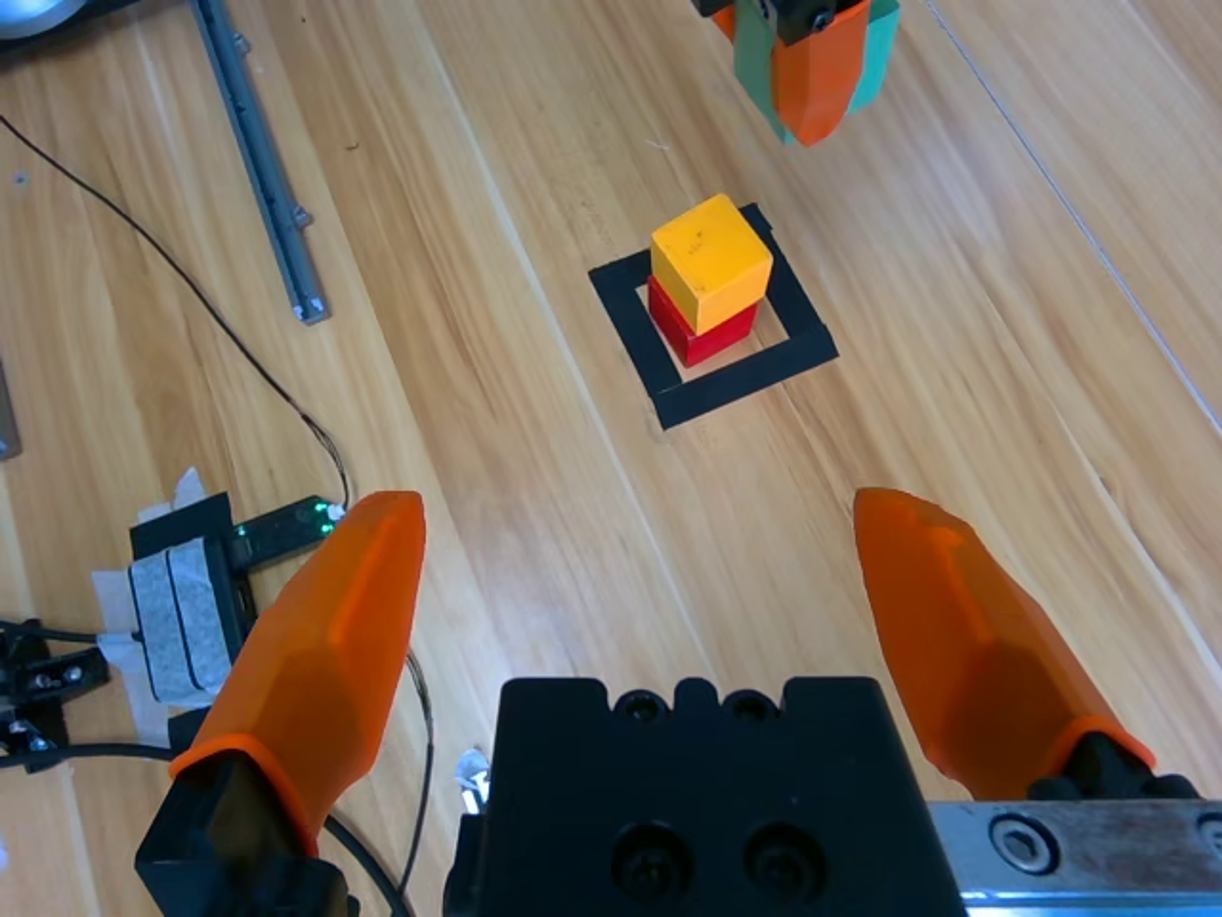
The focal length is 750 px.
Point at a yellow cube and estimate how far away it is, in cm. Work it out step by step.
Location: (711, 258)
Edges: (684, 216), (740, 310)
Size in the image = √((740 − 684)² + (310 − 216)²) = 109 px
Actual size ≈ 5.0 cm
Distance = focal length × actual size / size in the image = 750 × 5.0 / 109 = 34.4 cm
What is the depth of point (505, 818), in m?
0.068
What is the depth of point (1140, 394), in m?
0.382
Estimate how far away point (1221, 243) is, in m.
0.398
